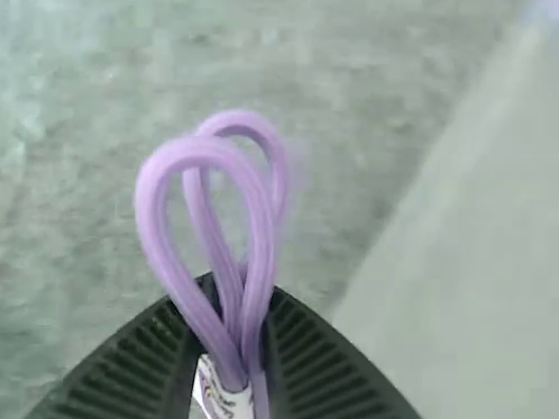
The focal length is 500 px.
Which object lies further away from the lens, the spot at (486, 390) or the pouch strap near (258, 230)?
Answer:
Comparing the pouch strap near (258, 230) and the spot at (486, 390), the more distant object is the spot at (486, 390).
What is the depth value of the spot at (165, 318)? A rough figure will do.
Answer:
The photo places the spot at (165, 318) at a depth of 4 inches.
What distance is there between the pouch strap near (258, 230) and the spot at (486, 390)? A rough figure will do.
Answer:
In the real scene, the pouch strap near (258, 230) and the spot at (486, 390) are separated by 6 inches, point to point.
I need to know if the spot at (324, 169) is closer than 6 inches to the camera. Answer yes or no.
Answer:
No
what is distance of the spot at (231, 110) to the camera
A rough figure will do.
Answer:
The spot at (231, 110) is at a depth of 7 inches.
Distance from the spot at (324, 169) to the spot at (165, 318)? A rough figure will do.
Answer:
The distance of the spot at (165, 318) from the spot at (324, 169) is about 4 inches.
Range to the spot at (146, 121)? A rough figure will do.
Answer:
Along the camera's viewing axis, the spot at (146, 121) is 7 inches out.
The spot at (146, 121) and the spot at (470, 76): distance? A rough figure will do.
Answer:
The segment joining the spot at (146, 121) and the spot at (470, 76) has a length of 5 inches.
